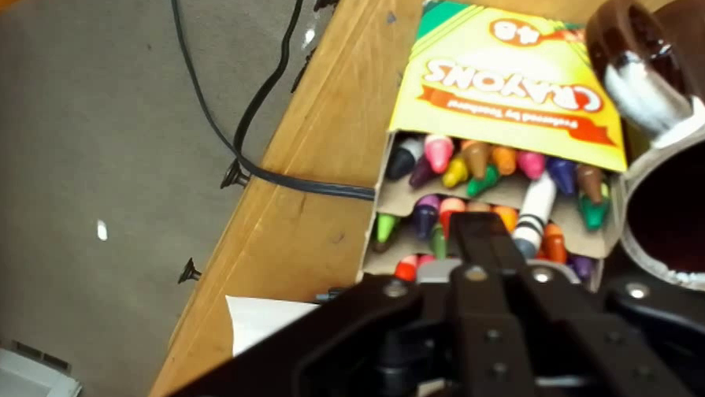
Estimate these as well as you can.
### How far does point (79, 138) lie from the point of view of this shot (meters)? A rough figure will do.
~1.6 metres.

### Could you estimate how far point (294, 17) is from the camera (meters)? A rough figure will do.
~1.2 metres.

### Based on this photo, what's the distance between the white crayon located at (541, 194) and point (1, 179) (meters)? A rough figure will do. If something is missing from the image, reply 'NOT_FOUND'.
~2.0 metres.

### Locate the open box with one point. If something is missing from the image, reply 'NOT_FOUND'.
(514, 89)

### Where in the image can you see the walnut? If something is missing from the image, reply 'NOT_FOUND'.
NOT_FOUND

